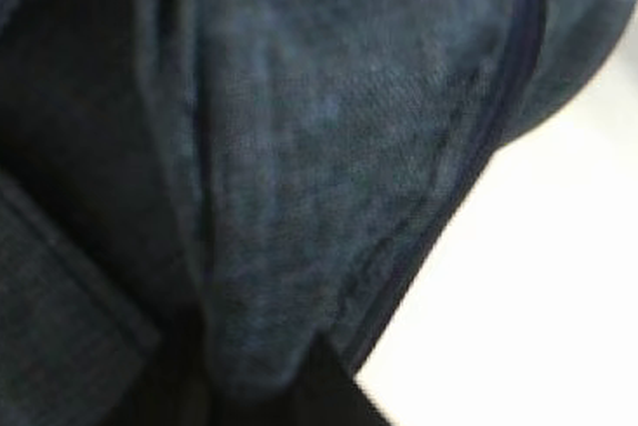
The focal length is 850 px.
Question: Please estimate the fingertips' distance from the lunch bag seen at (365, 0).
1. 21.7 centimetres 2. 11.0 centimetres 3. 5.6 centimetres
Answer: 3. 5.6 centimetres

